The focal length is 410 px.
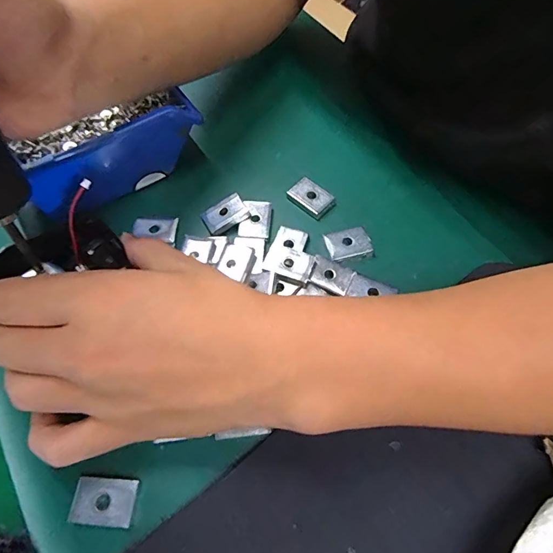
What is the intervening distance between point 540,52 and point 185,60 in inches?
7.05

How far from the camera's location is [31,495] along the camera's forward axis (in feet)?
0.643

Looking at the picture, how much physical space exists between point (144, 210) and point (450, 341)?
205 millimetres

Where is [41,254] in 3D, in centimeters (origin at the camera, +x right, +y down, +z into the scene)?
(-13.2, -1.3, 22.9)

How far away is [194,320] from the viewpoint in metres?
0.164

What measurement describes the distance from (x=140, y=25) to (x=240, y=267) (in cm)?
13.2

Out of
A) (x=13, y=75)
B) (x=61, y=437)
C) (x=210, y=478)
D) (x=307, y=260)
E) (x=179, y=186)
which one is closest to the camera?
(x=13, y=75)

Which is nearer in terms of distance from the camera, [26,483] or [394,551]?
[394,551]

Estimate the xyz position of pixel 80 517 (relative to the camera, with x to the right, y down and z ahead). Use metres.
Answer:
(-0.088, 0.108, 0.184)

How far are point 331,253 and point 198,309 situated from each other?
0.363 feet

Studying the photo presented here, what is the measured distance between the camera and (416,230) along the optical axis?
0.850 ft

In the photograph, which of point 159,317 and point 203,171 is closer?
point 159,317

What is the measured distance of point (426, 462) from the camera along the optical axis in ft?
0.631

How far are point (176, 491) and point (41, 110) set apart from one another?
181mm

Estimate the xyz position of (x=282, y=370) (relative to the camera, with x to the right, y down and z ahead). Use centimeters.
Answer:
(0.2, 3.7, 16.1)

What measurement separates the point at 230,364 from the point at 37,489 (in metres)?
0.123

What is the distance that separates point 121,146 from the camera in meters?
0.238

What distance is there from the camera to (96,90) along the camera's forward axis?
0.188 meters

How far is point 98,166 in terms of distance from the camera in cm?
24.0

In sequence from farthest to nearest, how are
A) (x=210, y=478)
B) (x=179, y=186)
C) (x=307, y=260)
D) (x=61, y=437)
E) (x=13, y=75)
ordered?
(x=179, y=186)
(x=307, y=260)
(x=210, y=478)
(x=61, y=437)
(x=13, y=75)

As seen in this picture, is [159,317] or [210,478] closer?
[159,317]

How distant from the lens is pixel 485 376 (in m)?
0.158

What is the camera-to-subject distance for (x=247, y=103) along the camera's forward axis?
32.2 cm
